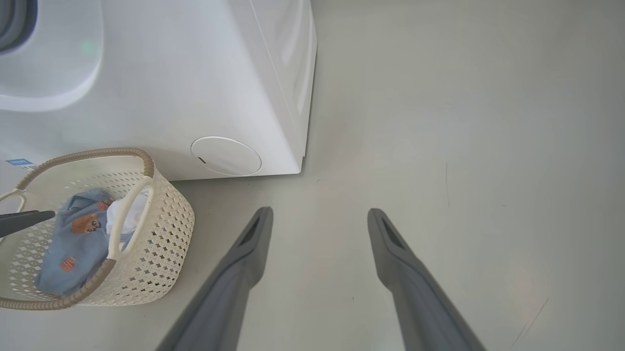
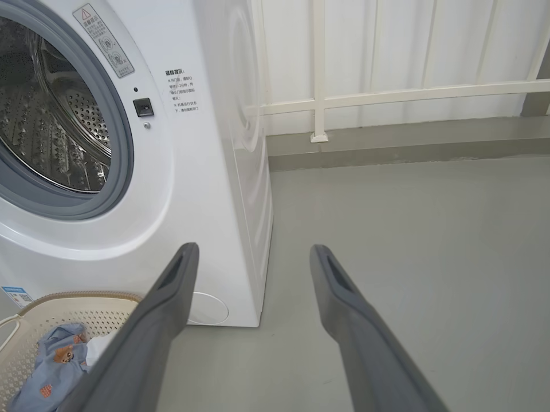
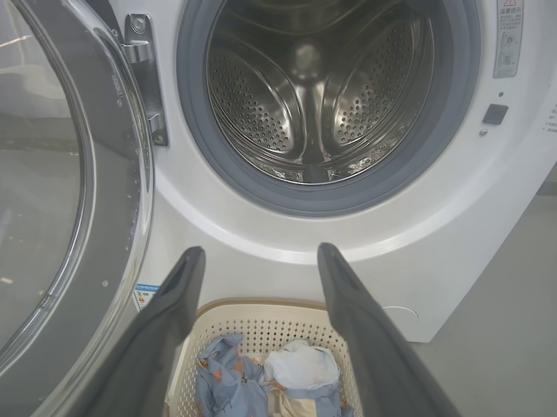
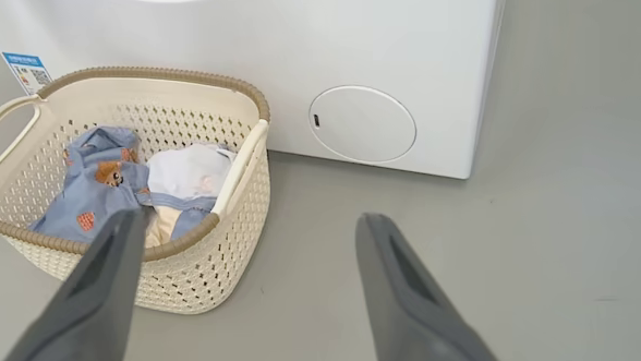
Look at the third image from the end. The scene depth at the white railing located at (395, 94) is 107.9 cm.
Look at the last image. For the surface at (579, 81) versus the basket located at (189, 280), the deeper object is the surface at (579, 81).
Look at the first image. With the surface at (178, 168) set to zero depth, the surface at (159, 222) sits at -8.5 cm.
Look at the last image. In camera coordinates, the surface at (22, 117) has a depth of 76.2 cm.
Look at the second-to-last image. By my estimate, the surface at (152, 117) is 31.9 cm from the camera.
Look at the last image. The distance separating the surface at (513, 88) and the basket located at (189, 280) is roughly 43.7 cm.
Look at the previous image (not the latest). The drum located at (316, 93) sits 61.3 cm from the camera.
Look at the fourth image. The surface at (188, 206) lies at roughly 51.7 cm from the camera.
